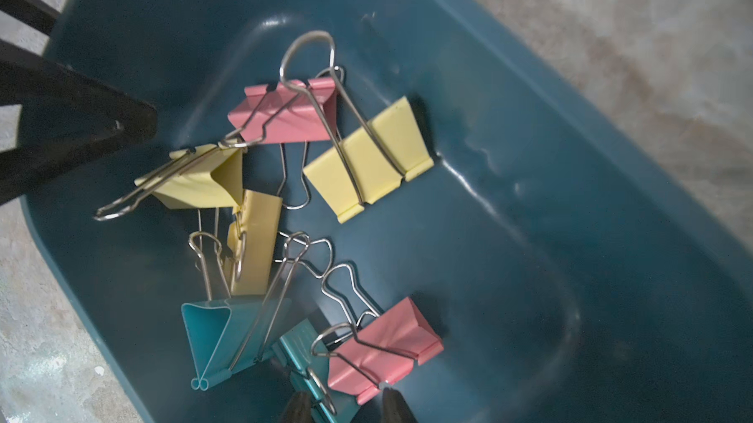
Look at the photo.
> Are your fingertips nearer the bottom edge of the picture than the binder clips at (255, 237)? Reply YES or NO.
YES
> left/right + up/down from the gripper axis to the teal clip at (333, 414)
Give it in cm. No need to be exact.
left 1, down 4
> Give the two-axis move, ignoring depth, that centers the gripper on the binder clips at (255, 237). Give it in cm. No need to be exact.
left 5, up 3
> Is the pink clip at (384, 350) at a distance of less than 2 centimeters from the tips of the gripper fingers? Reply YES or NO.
NO
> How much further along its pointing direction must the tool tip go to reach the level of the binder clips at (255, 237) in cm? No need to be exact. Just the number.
7
